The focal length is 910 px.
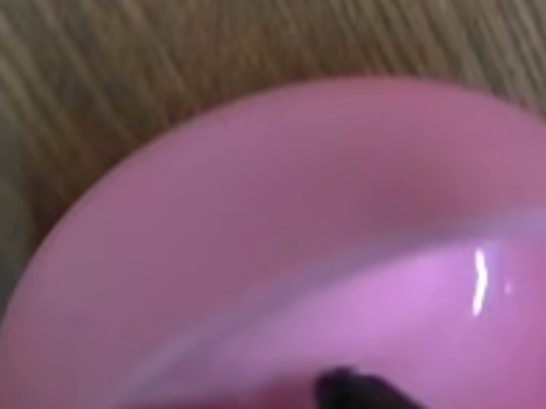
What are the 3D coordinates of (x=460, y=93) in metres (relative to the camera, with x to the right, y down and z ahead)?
(0.019, -0.012, 0.101)

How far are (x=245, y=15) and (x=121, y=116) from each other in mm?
18

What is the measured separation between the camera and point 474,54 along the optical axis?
115 millimetres

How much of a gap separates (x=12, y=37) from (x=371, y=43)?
0.137 ft

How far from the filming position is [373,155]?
0.243ft

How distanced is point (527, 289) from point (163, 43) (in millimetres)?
46

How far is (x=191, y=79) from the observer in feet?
0.35

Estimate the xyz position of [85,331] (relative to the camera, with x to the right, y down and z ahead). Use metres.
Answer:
(-0.015, 0.010, 0.071)

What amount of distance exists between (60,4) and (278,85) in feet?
0.09

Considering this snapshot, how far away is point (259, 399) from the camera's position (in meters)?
0.12

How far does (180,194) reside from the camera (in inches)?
3.00

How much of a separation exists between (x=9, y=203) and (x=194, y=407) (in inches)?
1.36

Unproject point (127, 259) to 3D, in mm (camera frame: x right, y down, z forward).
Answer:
(-12, 4, 74)

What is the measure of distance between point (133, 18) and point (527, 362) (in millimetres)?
55

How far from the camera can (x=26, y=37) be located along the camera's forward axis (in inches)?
3.84

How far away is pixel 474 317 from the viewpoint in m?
0.11

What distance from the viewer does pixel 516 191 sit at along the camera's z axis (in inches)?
2.76

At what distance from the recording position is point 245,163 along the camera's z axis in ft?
0.25
